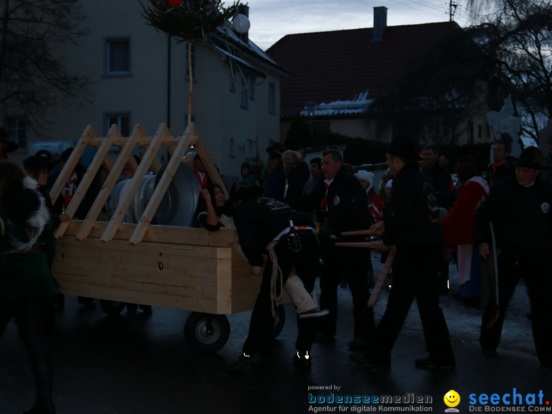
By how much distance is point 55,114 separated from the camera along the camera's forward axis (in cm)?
3308

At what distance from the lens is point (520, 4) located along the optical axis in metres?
26.0

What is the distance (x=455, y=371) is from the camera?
6.62 m

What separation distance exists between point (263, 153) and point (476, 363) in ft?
112

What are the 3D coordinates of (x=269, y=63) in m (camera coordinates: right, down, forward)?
(-0.33, -7.14, 39.53)

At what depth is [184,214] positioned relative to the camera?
868 centimetres

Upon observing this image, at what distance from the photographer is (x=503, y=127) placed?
2349 centimetres

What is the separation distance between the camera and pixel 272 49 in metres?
52.4

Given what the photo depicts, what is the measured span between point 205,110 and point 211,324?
1065 inches

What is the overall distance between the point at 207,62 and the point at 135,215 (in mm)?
26227

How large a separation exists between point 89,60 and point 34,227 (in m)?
28.4

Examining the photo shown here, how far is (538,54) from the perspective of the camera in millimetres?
27058

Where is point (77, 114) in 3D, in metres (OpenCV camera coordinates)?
(-8.24, -3.83, 32.84)

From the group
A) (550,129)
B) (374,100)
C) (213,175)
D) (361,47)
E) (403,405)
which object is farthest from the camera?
(361,47)

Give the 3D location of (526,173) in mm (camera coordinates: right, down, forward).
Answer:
(2174, -287, 6916)

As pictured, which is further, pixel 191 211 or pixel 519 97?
pixel 519 97

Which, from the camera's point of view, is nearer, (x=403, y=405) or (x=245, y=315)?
(x=403, y=405)

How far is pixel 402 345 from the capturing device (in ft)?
25.2

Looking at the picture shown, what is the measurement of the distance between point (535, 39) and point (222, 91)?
42.8 feet

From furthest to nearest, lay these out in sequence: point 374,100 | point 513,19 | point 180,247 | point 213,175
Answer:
point 374,100
point 513,19
point 213,175
point 180,247

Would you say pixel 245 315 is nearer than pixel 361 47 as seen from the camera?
Yes

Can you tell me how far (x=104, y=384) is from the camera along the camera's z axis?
6149mm

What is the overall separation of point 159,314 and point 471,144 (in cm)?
2925
